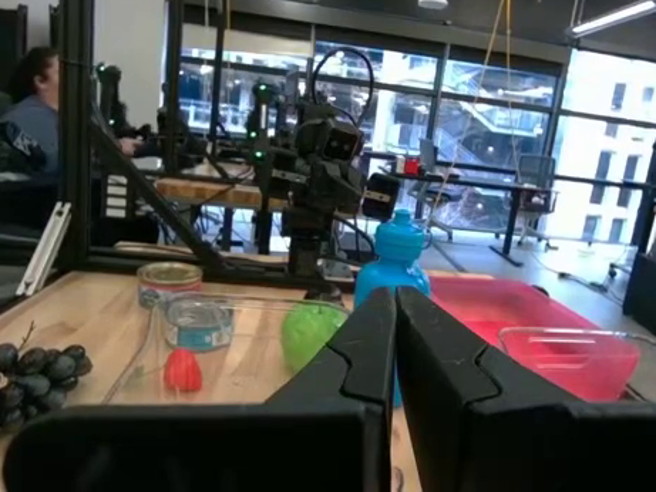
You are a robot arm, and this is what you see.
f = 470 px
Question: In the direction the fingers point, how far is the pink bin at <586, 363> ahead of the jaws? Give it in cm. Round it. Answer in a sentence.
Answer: The approach depth from the fingertips to the pink bin at <586, 363> is about 30 cm.

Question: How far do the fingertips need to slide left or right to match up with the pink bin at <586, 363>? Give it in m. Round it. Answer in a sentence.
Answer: Lining my fingers up with the pink bin at <586, 363> takes a sideways move of 0.22 m right.

